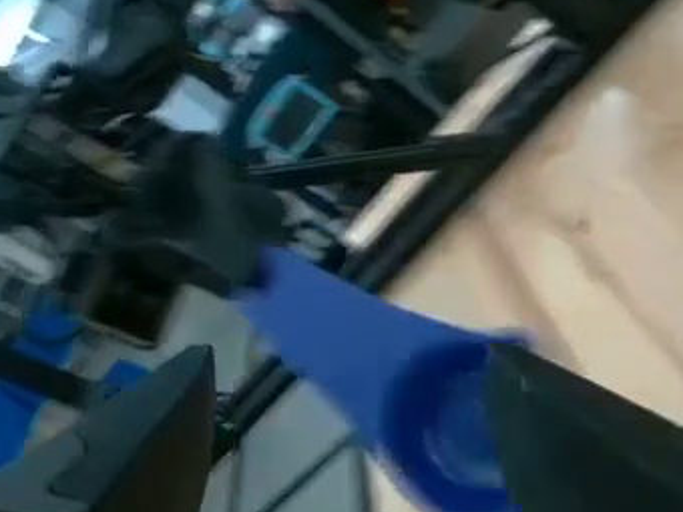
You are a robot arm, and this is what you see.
I need to know which of the blue cup at (412,394) and the point at (250,288) is farther from the camera. Answer in a sentence. Out of the blue cup at (412,394) and the point at (250,288), the one further from the camera is the point at (250,288).
How far does the point at (581,502) lie from the point of view of this shot? Answer in a sentence. The camera sees the point at (581,502) at a depth of 3.1 in.
Distance of the point at (288,382) from the lens? Answer in a sentence. The range from the camera to the point at (288,382) is 28.4 in.
How far is the point at (75,149) from me, looking through this camera? Answer in a sentence. The point at (75,149) lies at roughly 10.8 in from the camera.
